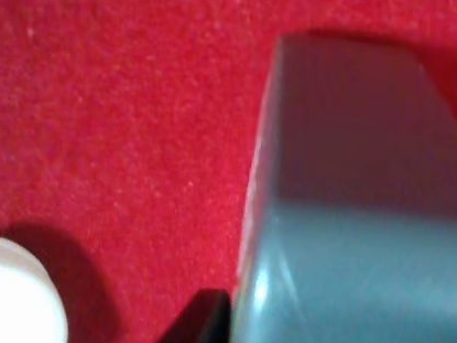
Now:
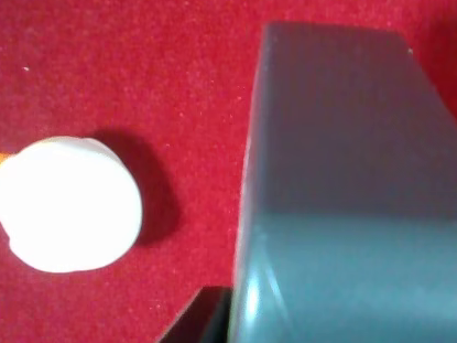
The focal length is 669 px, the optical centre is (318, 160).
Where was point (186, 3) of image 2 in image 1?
[116, 68]
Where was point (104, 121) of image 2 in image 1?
[17, 213]
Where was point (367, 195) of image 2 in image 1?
moved
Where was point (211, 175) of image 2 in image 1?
[157, 277]
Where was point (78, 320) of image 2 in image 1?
out of view
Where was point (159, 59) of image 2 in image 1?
[84, 136]
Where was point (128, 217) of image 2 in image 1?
[45, 342]
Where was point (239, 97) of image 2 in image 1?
[189, 183]
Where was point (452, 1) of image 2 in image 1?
out of view
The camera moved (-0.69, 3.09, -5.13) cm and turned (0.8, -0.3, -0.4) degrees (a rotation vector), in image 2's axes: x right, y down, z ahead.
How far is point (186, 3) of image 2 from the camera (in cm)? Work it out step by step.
In image 1: (116, 68)
Lens distortion: small
Without the rotation = (116, 68) rotated by (-0.8, 0.3, 0.4) degrees = (121, 76)
Parallax in y = 76 − 3 = 73 px
Pixels from centre = 76 − 160 = -84 px
Depth = (focal length × move down − pixels from centre × move ahead) ÷ parallax = (669 × 3.09 − (-84) × (-5.13)) ÷ 73 = (2067.21 − 430.92) ÷ 73 = 1636.29 ÷ 73 = 22.4 cm
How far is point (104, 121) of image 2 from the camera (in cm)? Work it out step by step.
In image 1: (17, 213)
Lens distortion: small
Without the rotation = (17, 213) rotated by (-0.8, 0.3, 0.4) degrees = (20, 220)
Parallax in y = 220 − 121 = 99 px
Pixels from centre = 220 − 160 = 60 px
Depth = (focal length × move down − pixels from centre × move ahead) ÷ parallax = (669 × 3.09 − 60 × (-5.13)) ÷ 99 = (2067.21 − (-307.8)) ÷ 99 = 2375.01 ÷ 99 = 24.0 cm
